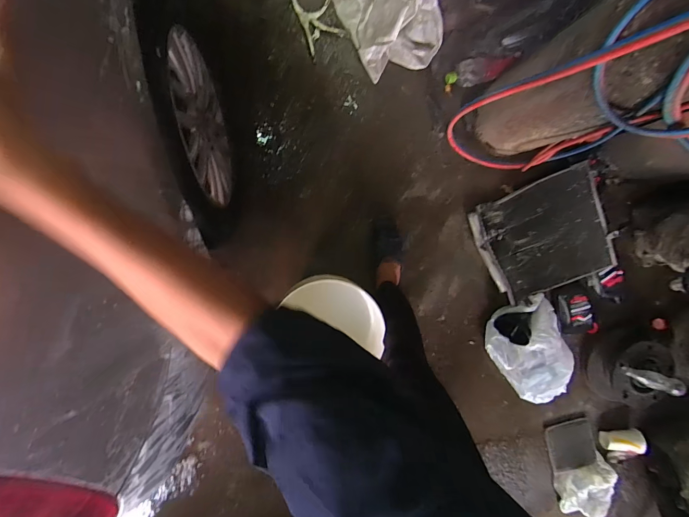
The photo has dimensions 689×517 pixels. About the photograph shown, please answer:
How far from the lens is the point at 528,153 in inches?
42.53

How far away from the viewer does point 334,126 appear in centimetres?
116.0

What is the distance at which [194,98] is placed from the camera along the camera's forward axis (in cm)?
79.8

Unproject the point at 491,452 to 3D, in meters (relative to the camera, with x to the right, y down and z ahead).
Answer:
(0.554, 0.729, 1.343)

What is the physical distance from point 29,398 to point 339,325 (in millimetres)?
780

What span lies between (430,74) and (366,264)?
635mm

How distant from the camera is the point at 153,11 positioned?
614 millimetres

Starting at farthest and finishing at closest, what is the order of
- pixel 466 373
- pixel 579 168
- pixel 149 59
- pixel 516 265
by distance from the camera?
pixel 466 373 → pixel 516 265 → pixel 579 168 → pixel 149 59

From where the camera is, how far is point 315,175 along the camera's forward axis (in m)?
1.182

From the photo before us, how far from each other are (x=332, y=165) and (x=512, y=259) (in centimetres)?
70.5

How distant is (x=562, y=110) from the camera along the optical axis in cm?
80.7

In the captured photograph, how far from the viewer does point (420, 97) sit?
45.30 inches

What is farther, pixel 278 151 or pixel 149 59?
pixel 278 151

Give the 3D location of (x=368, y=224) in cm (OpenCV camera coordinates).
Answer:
(8.1, -11.5, 119.4)

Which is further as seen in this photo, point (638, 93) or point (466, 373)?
point (466, 373)

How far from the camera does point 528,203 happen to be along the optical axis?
1.185 meters

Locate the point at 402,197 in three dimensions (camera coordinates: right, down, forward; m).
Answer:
(0.197, -0.208, 1.217)

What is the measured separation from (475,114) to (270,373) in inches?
42.90

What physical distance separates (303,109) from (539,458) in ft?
4.921

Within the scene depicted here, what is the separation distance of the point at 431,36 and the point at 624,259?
39.32 inches

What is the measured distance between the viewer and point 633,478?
1.312 m

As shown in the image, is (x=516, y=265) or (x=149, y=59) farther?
(x=516, y=265)

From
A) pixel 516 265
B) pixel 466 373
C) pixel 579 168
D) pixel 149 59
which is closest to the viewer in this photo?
pixel 149 59
